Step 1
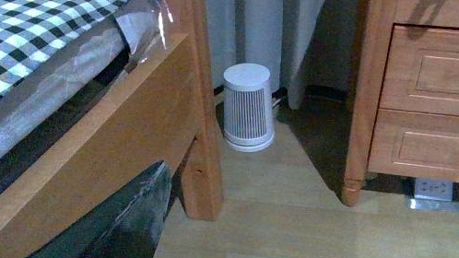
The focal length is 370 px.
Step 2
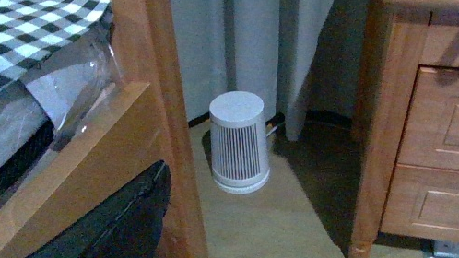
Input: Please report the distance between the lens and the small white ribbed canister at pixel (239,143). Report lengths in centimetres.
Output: ~76.9 centimetres.
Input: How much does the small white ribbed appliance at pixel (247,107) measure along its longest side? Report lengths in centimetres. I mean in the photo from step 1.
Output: ~22.3 centimetres.
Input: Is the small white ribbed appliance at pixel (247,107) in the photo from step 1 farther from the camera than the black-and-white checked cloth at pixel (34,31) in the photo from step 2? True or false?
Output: True.
